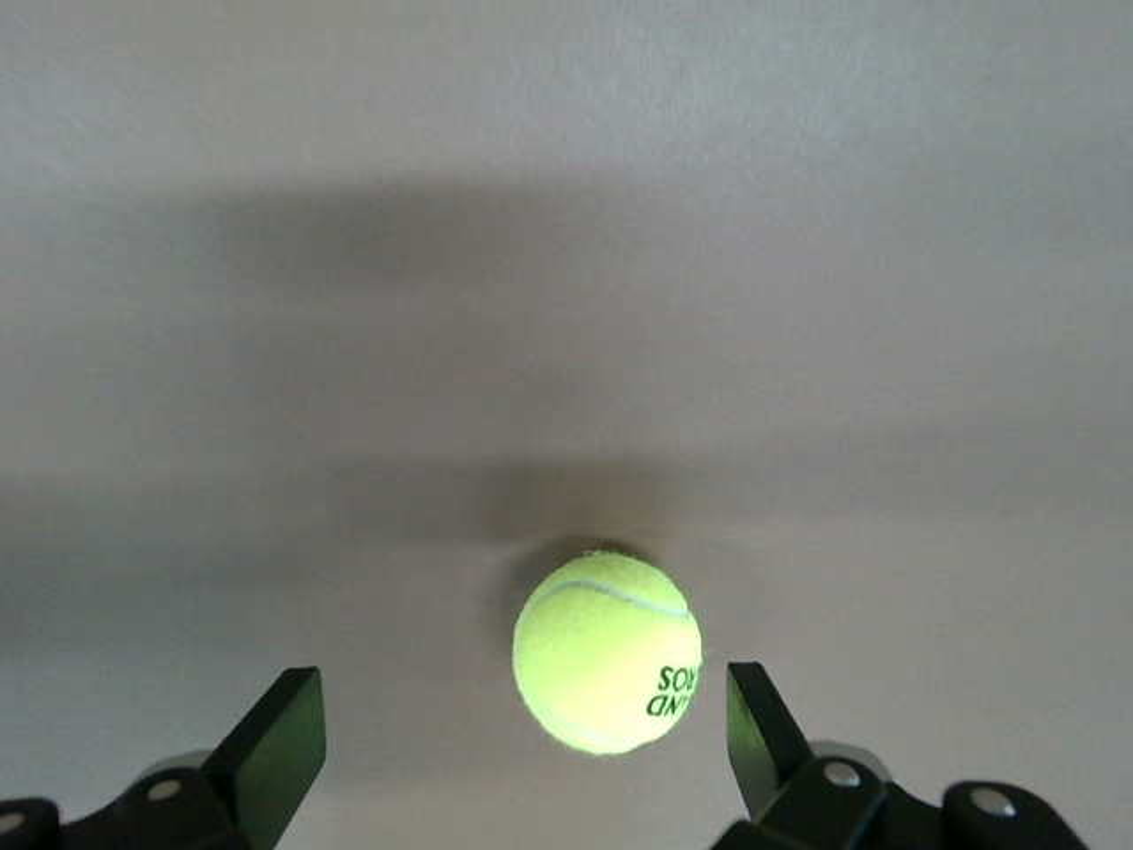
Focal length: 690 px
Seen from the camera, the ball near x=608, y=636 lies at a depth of 23 cm.
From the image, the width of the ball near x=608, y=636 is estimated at 6 cm.
